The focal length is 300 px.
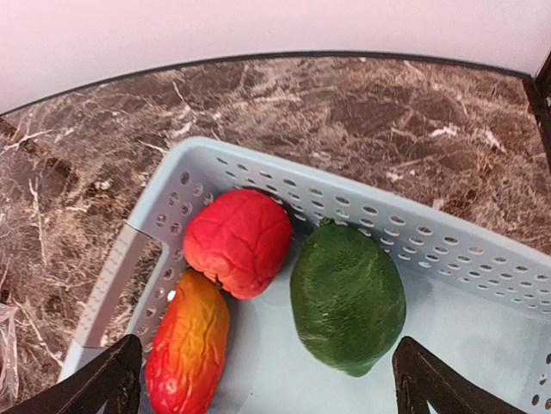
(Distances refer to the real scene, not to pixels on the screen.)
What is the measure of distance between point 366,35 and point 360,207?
9.71 inches

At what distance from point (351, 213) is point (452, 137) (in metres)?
0.150

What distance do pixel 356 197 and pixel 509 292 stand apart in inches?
4.86

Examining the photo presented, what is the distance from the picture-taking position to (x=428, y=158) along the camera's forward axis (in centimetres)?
21.7

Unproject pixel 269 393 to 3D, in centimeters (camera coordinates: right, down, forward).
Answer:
(0.2, 12.9, 17.8)

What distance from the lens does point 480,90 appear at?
9.00 inches

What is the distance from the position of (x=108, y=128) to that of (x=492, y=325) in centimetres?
44.2

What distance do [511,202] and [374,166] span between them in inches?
4.92

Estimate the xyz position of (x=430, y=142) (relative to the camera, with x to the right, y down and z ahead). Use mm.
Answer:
(139, -55, 222)

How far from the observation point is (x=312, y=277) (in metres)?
0.144

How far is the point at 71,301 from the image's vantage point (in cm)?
24.8

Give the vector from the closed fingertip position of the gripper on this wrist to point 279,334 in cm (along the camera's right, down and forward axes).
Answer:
(0.8, 3.6, 9.9)

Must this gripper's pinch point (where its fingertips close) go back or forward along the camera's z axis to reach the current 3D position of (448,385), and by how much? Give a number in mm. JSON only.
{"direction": "back", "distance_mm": 35}

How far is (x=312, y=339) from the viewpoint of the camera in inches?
5.36

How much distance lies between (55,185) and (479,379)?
48.8cm

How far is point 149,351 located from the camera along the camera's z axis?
0.189 meters

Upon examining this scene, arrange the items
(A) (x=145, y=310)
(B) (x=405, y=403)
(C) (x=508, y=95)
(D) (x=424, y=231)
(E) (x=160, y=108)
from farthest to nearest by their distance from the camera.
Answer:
(E) (x=160, y=108) → (C) (x=508, y=95) → (A) (x=145, y=310) → (D) (x=424, y=231) → (B) (x=405, y=403)

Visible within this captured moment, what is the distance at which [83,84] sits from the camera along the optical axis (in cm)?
42.7

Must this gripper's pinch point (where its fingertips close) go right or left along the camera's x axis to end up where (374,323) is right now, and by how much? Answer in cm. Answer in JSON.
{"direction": "right", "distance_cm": 5.2}

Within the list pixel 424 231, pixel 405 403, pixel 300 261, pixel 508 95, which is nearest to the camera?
pixel 405 403

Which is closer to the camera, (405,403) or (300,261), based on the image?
(405,403)

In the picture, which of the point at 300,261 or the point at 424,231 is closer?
the point at 424,231

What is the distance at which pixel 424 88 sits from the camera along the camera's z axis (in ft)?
0.799

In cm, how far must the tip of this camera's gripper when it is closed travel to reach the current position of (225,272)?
7.0

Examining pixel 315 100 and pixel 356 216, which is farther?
pixel 315 100

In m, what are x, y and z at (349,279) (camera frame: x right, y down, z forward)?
(0.040, 0.035, 0.138)

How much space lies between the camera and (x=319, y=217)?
0.579 ft
